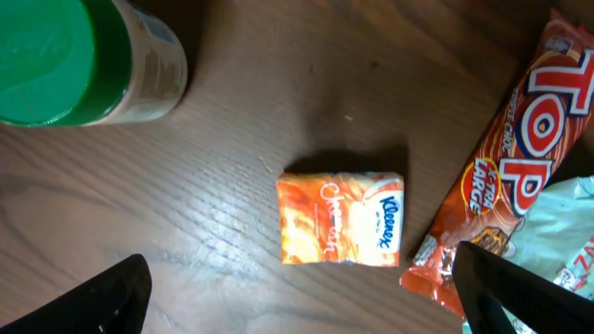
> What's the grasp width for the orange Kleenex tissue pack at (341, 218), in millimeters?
Maybe 68 millimeters.
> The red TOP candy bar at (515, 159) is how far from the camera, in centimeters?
Looks like 15.8 centimeters.
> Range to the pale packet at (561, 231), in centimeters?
16.1 centimeters from the camera.
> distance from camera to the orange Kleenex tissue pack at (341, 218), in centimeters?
Around 16.9 centimeters.
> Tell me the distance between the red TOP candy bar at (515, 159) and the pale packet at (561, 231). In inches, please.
1.9 inches or so.
